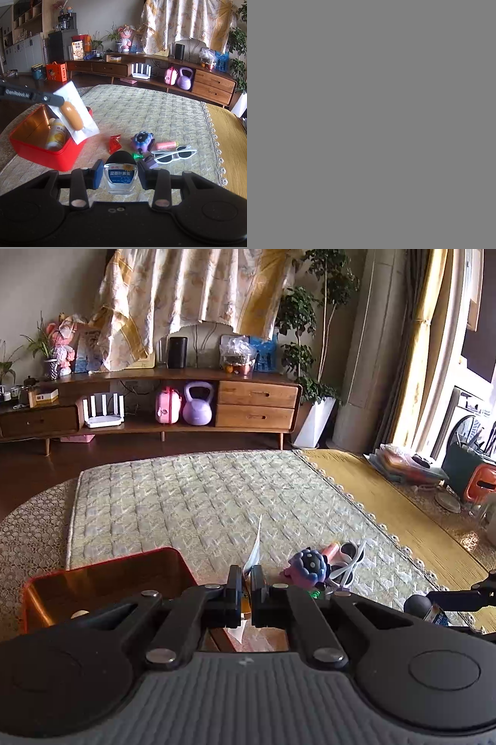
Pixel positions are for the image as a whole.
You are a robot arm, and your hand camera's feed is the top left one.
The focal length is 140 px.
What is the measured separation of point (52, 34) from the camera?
1.910m

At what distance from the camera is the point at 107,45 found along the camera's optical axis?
2023mm

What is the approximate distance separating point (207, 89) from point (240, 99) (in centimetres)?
45.9

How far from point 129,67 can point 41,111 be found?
1581 millimetres

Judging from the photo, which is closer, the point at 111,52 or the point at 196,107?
the point at 196,107

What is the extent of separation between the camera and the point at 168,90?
5.998ft

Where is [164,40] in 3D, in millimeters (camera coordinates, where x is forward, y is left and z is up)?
(1504, -518, 1046)

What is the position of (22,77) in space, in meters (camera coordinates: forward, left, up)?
(2.793, 2.545, 1.210)

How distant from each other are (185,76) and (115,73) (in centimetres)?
93.2

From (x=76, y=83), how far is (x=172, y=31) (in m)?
1.587

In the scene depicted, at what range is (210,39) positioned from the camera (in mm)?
1251

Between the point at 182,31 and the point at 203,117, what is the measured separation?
1.488 meters

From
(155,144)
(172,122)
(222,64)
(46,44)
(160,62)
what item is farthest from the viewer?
(46,44)

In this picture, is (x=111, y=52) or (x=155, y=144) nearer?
(x=155, y=144)

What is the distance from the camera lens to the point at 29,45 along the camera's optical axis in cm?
232.6

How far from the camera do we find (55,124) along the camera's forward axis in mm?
339

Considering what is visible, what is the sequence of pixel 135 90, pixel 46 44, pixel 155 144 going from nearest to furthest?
pixel 155 144, pixel 135 90, pixel 46 44

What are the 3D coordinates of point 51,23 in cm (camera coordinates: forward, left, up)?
(208.2, 144.7, 205.6)

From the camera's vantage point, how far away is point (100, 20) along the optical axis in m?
1.824

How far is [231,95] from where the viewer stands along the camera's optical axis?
4.142 ft

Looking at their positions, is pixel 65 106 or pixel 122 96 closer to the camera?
pixel 65 106

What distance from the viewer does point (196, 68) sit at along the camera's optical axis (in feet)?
4.476

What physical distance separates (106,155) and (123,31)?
1.966 m
